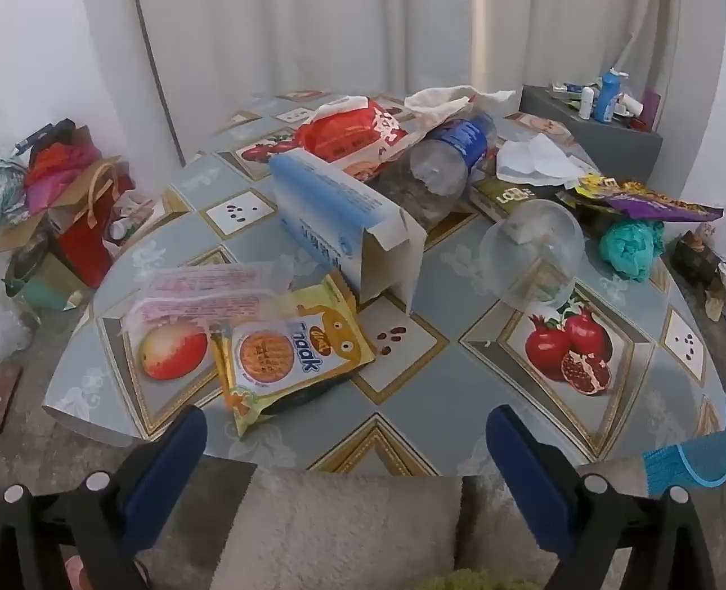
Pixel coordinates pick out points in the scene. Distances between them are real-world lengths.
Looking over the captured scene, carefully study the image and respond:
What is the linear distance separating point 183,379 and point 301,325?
9.1 cm

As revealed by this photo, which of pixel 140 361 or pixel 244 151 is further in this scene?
pixel 244 151

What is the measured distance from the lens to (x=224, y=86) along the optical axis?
1.03 metres

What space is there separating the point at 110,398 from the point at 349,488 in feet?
0.59

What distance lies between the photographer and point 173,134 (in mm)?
1158

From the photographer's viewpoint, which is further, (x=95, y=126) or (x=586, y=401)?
(x=95, y=126)

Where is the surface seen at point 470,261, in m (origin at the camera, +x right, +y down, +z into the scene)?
(0.090, -0.028, 0.277)

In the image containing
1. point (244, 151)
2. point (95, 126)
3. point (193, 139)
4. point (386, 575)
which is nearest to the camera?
point (386, 575)

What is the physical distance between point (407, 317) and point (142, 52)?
138.6 cm

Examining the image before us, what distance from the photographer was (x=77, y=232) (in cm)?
80.3

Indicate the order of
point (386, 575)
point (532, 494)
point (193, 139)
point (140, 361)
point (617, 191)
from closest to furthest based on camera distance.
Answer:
point (532, 494), point (386, 575), point (140, 361), point (617, 191), point (193, 139)

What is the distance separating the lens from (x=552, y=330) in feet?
0.75

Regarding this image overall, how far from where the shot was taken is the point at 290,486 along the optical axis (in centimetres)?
18.7

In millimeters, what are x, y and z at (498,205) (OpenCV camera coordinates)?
(124, -82, 289)

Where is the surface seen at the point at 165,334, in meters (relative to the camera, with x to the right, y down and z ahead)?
(-0.145, 0.028, 0.223)

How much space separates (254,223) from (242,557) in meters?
0.29

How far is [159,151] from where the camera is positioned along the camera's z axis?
3.579ft

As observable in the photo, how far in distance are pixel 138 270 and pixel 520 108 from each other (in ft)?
4.04

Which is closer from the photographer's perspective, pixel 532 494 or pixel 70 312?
pixel 532 494

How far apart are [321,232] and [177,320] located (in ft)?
0.40

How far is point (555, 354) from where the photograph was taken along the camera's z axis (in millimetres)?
215

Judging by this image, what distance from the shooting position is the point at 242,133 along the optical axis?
48.1cm

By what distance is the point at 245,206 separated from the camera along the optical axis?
338mm
